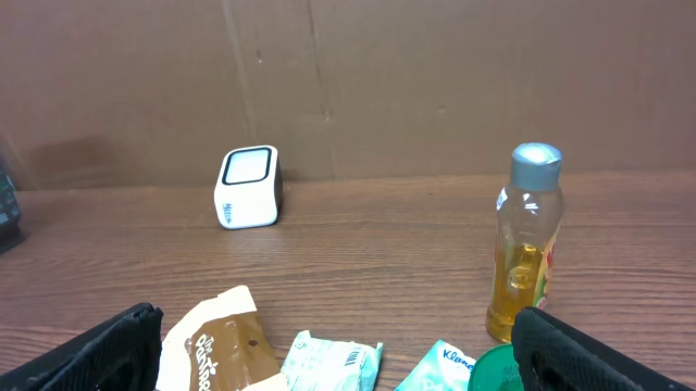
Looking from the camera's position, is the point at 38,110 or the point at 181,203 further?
the point at 38,110

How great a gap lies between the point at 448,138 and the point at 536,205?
35.7 cm

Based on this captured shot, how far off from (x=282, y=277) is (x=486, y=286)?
22.4cm

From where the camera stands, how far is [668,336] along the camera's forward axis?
281mm

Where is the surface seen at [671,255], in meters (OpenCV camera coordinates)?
(0.339, 0.064, 0.363)

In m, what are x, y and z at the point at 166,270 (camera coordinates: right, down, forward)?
(-0.229, 0.099, 0.452)

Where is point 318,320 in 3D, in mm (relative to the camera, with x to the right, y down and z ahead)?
(-26, 124, 344)

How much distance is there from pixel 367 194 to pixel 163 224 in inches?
13.20

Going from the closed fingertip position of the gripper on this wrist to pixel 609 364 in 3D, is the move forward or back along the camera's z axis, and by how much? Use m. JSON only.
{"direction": "back", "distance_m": 0.031}

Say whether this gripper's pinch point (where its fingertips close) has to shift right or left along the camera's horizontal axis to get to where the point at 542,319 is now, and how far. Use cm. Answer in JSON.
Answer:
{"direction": "right", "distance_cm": 4.7}

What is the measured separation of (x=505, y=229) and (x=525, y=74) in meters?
0.362

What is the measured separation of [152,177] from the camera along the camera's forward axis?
739mm

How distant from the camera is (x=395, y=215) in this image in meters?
0.510

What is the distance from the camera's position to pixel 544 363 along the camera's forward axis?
3.20 inches

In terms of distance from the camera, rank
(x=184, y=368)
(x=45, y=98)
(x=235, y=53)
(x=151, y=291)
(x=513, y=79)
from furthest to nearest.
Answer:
(x=45, y=98) → (x=235, y=53) → (x=513, y=79) → (x=151, y=291) → (x=184, y=368)

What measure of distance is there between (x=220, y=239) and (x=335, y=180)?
0.766 ft

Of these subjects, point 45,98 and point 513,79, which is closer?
point 513,79

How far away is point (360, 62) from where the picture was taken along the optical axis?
55.8cm

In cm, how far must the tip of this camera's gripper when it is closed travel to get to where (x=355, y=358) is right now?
20.2

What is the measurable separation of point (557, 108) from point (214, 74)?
1.843 feet

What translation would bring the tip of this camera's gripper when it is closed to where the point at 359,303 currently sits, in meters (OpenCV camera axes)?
(0.015, 0.077, 0.264)

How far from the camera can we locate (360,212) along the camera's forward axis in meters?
0.529

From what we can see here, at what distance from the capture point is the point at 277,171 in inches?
22.12

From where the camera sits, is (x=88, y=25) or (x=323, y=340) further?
(x=88, y=25)

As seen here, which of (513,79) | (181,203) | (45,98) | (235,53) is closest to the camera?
(513,79)

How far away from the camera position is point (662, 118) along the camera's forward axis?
507 millimetres

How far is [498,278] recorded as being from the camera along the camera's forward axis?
27.6 cm
